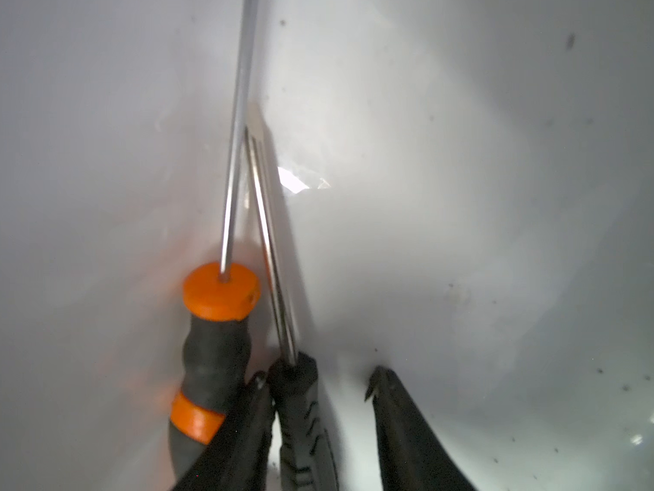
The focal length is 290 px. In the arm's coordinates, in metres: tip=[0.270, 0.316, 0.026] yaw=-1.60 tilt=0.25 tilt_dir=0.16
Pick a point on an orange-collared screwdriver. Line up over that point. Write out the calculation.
Orange-collared screwdriver: at (218, 331)
Going straight down, the gripper lands at: (323, 375)
Gap right in the picture ≈ -0.031 m
Gap up in the picture ≈ 0.022 m
Picture right, in the arm's axes = (cos(yaw), sin(yaw)) = (cos(-1.60), sin(-1.60)) = (-0.029, -1.000)
Picture up, in the arm's axes = (-sin(yaw), cos(yaw)) = (1.000, -0.029)
Move = gap right · picture right + gap up · picture up = -0.031 · (-0.029, -1.000) + 0.022 · (1.000, -0.029) = (0.023, 0.030) m
Target = tip + move = (0.270, 0.316) + (0.023, 0.030) = (0.293, 0.346) m
Distance to move = √(0.023² + 0.030²) = 0.038 m
Lined up to begin with (within 0.02 m)? 0.038 ≥ 0.02, so no
